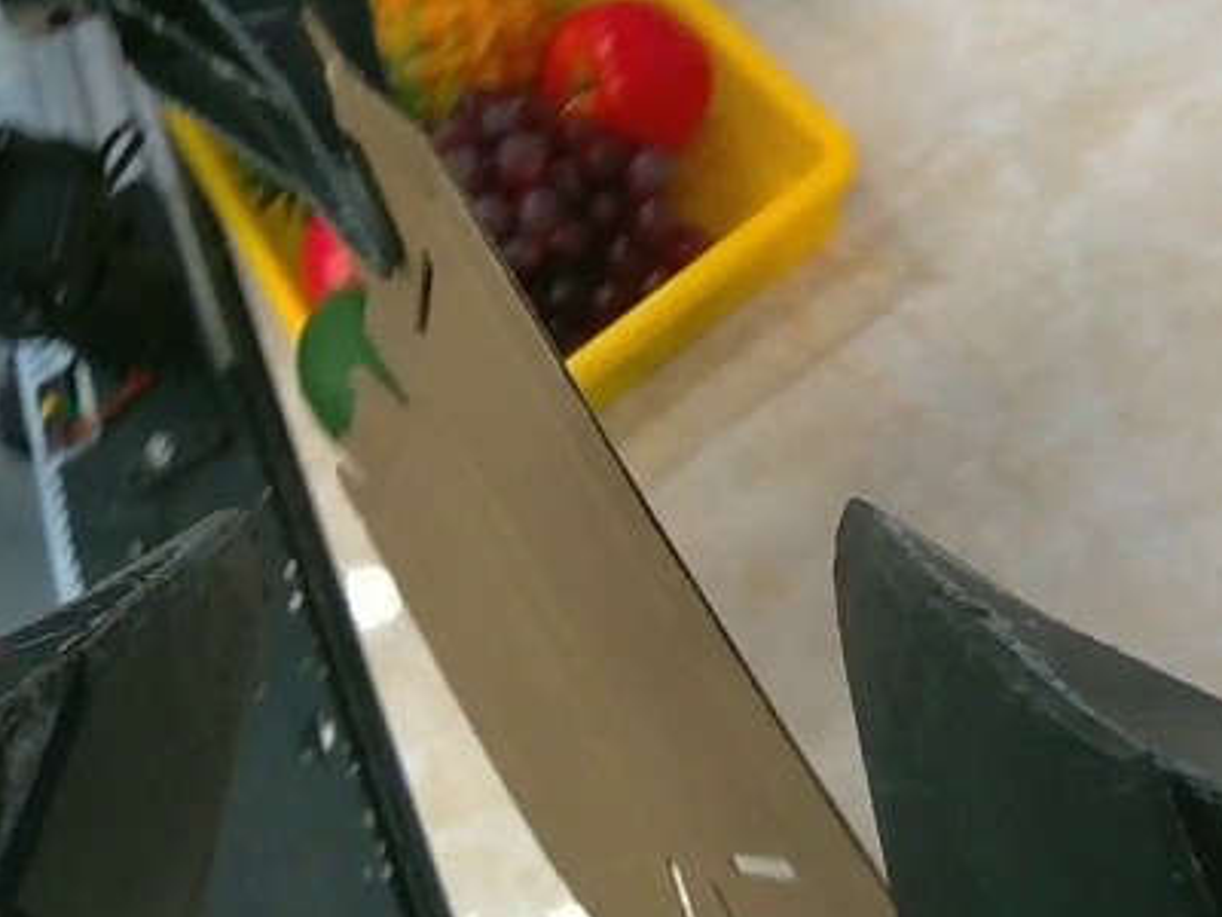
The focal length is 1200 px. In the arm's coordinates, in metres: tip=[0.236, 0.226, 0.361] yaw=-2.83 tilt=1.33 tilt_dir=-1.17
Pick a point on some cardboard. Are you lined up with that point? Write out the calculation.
Cardboard: pixel (652, 768)
Where the gripper would land if lowered vertically: (680, 650)
Offset right in the picture ≈ -0.019 m
Offset up in the picture ≈ -0.013 m
Picture right, in the arm's axes = (cos(yaw), sin(yaw)) = (cos(-2.83), sin(-2.83)) = (-0.952, -0.307)
Picture up, in the arm's axes = (-sin(yaw), cos(yaw)) = (0.307, -0.952)
Move = offset right × picture right + offset up × picture up = -0.019 × (-0.952, -0.307) + (-0.013) × (0.307, -0.952) = (0.014, 0.018) m
Goal = tip + move = (0.236, 0.226) + (0.014, 0.018) = (0.250, 0.244) m
Length of the move = √(0.014² + 0.018²) = 0.023 m
Lined up (within 0.02 m)? 0.023 ≥ 0.02, so no
